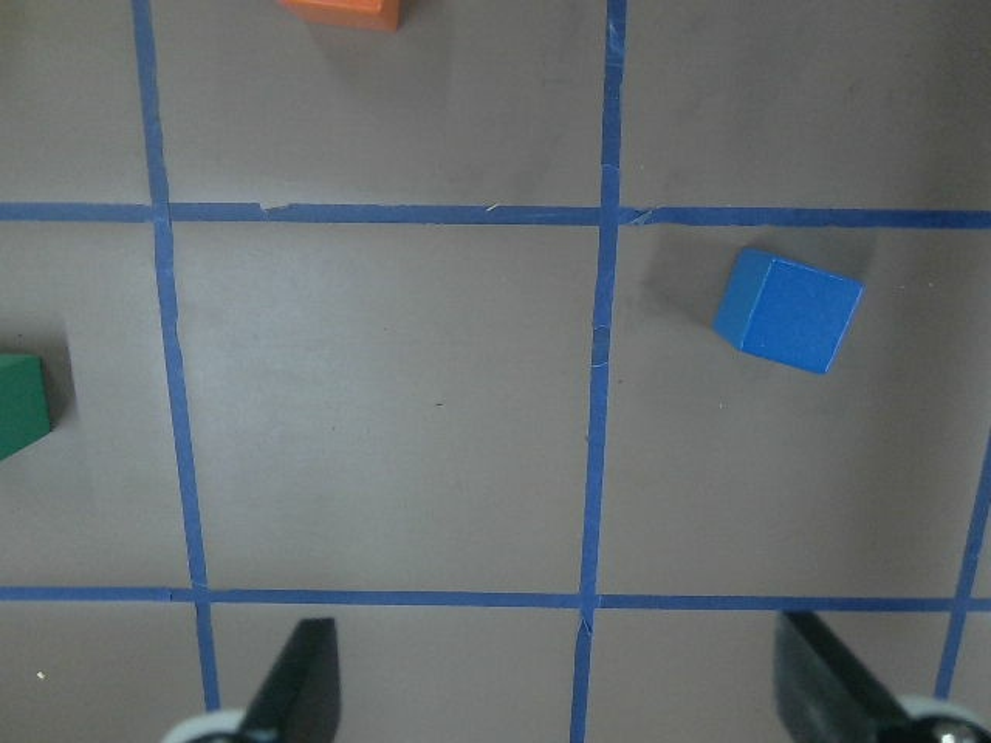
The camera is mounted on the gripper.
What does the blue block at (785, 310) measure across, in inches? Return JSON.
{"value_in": 2.5}
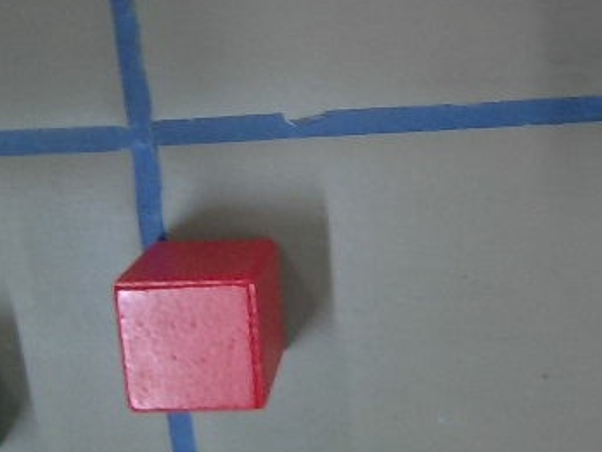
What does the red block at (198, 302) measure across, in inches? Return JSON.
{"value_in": 2.3}
